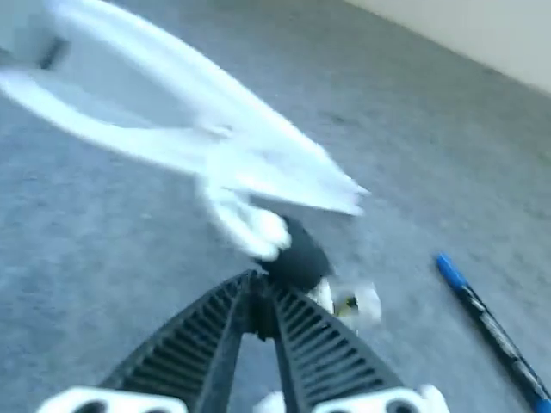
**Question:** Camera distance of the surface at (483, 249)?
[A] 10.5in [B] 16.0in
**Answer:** A

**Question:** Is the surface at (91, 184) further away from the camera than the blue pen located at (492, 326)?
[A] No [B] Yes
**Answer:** B

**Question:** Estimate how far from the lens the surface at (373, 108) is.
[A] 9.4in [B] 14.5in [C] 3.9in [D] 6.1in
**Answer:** B

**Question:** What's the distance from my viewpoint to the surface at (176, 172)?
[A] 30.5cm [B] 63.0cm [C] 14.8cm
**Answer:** A

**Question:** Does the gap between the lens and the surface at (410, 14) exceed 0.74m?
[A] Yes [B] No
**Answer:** B

